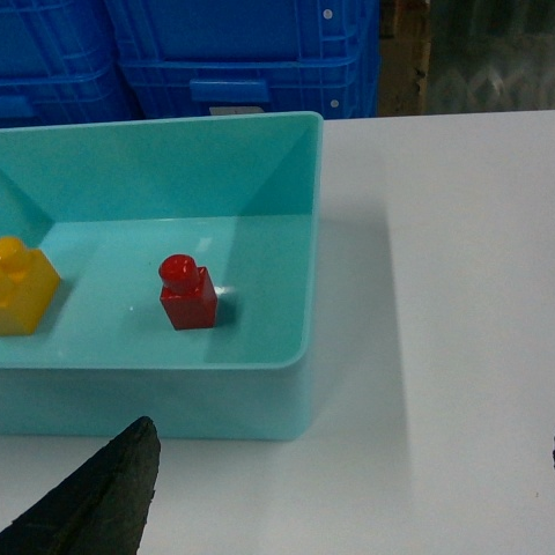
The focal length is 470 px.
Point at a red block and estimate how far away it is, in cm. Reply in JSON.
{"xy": [189, 297], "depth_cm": 32.9}
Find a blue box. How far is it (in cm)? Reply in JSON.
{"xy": [6, 39], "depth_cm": 57.5}
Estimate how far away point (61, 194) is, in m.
0.42
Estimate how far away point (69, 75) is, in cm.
59.8
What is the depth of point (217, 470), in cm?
28.2
